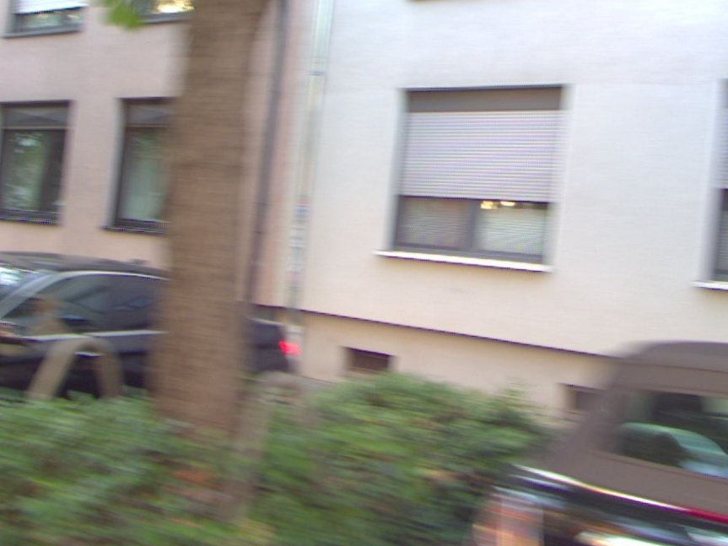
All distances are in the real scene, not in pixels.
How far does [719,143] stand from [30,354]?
635 centimetres

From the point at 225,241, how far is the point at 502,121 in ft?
21.1

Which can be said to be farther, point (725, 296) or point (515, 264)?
point (515, 264)

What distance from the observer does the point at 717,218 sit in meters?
7.93

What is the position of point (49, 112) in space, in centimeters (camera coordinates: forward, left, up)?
(1395, 512, 252)

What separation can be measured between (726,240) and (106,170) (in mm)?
9038

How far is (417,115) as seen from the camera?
9988 millimetres

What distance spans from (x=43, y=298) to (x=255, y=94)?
2889mm

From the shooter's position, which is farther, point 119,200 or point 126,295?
point 119,200

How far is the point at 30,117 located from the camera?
1423 cm

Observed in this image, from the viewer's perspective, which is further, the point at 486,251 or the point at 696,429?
the point at 486,251

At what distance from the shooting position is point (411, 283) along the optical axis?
383 inches

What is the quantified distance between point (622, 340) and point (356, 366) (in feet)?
11.5

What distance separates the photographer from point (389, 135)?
1003cm

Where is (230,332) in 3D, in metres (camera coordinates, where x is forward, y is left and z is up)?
(3.52, 0.55, -0.24)

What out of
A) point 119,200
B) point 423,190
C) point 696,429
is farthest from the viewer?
point 119,200

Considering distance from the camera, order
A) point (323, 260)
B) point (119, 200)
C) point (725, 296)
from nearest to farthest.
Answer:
point (725, 296), point (323, 260), point (119, 200)

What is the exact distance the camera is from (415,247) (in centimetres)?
991

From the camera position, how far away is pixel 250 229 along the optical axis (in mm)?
3630

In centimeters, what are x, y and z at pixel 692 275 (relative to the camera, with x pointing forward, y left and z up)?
(793, -320, -3)

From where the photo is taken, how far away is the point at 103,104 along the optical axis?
13102 millimetres

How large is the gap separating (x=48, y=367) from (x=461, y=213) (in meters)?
6.19

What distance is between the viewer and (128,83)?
1283 cm
